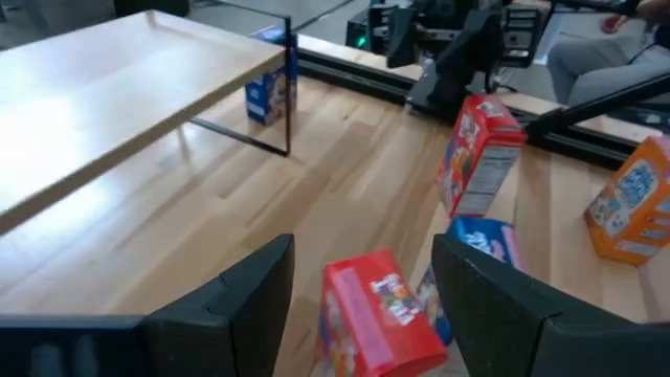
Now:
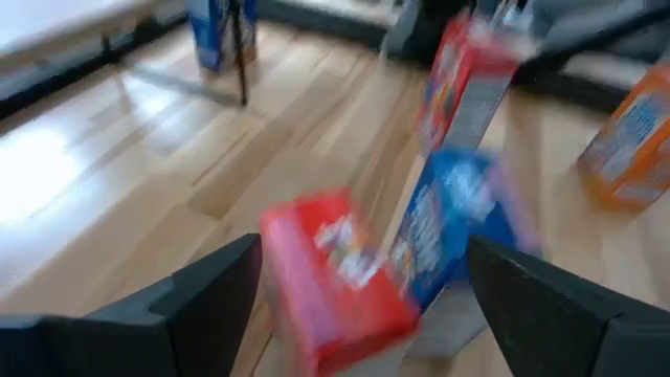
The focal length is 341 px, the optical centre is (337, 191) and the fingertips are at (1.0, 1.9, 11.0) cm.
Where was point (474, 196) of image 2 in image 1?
[492, 253]
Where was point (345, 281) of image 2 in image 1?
[394, 319]
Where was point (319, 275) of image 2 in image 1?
[375, 315]
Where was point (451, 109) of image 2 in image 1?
[469, 170]
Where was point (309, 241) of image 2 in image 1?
[365, 288]
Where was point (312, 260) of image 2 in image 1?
[370, 304]
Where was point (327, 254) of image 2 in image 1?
[379, 299]
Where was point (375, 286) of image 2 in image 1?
[415, 324]
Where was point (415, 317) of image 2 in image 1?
[444, 348]
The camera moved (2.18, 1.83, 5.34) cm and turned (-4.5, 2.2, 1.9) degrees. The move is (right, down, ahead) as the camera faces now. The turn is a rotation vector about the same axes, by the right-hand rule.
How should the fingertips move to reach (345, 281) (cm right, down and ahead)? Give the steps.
Same point in image 1: (394, 319)
Lens distortion: small
Without the rotation = (394, 319) rotated by (4.5, -2.2, -1.9) degrees = (383, 287)
Shift in x = 383 - 345 = 38 px
Pixels from centre = 383 - 337 = 46 px
Depth = (focal length × move right - pixels from centre × move ahead) / shift = (341 × 2.18 - 46 × 5.34) / 38 = (743.38 - 245.64) / 38 = 497.74 / 38 = 13.1 cm
Right of the camera = (x - centre x) × depth / focal length = (345 - 337) × 13.1 / 341 = 0.3 cm
Down from the camera = (y - centre y) × depth / focal length = (281 - 191) × 13.1 / 341 = 3.5 cm
From the fingertips = (right, down, depth) - fingertips = (0.3, 3.5, 13.1) - (1.0, 1.9, 11.0) = (-0.7, 1.6, 2.1) cm
Would the fingertips close on that exact spot? no
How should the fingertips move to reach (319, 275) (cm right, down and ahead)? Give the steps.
Same point in image 1: (375, 315)
Lens distortion: small
Without the rotation = (375, 315) rotated by (4.5, -2.2, -1.9) degrees = (365, 284)
Shift in x = 365 - 319 = 46 px
Pixels from centre = 365 - 337 = 28 px
Depth = (focal length × move right - pixels from centre × move ahead) / shift = (341 × 2.18 - 28 × 5.34) / 46 = (743.38 - 149.52) / 46 = 593.86 / 46 = 12.9 cm
Right of the camera = (x - centre x) × depth / focal length = (319 - 337) × 12.9 / 341 = -0.7 cm
Down from the camera = (y - centre y) × depth / focal length = (275 - 191) × 12.9 / 341 = 3.2 cm
From the fingertips = (right, down, depth) - fingertips = (-0.7, 3.2, 12.9) - (1.0, 1.9, 11.0) = (-1.7, 1.3, 1.9) cm
Would the fingertips close on that exact spot? no
